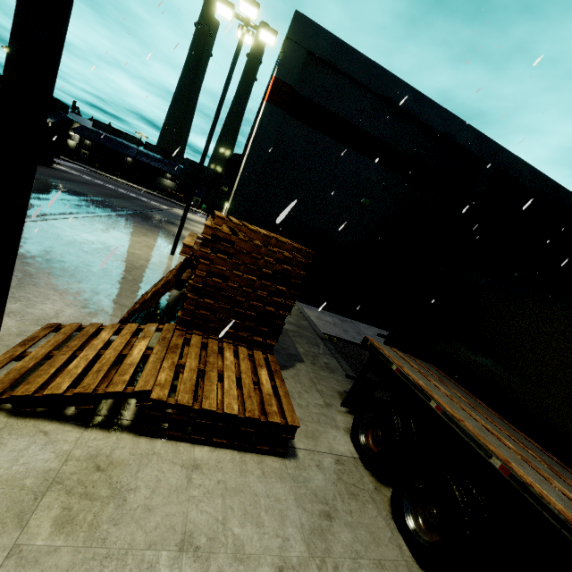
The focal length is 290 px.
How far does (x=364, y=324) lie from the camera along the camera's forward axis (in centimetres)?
1531

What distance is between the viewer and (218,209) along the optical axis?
6375 cm

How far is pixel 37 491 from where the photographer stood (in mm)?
2492

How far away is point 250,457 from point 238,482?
432 millimetres

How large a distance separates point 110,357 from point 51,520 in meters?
1.81

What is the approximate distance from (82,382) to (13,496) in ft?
3.58

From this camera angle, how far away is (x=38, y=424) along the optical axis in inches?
121

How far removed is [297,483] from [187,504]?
141cm

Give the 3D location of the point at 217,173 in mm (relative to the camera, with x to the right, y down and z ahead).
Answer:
(-16301, -26742, 68188)

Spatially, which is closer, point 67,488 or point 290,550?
point 67,488

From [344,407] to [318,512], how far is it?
2.65 meters

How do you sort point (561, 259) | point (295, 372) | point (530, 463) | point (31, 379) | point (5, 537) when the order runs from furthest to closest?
point (561, 259), point (295, 372), point (530, 463), point (31, 379), point (5, 537)

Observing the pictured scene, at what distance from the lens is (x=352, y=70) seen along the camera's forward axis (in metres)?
12.2

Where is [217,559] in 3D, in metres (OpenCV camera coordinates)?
(-0.61, 2.43, 2.54)

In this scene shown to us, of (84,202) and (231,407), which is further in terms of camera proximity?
(84,202)

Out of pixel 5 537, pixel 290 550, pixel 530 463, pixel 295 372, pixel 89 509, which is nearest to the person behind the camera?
pixel 5 537

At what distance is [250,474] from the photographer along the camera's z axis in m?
3.52

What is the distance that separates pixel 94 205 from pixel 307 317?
17.0 meters

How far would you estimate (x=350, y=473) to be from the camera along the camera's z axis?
165 inches

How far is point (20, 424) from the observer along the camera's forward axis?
2.99m

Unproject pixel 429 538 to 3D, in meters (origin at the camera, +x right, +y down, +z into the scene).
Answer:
(1.68, 2.95, 3.34)

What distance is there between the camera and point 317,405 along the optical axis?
5586mm

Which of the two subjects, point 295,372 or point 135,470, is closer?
point 135,470
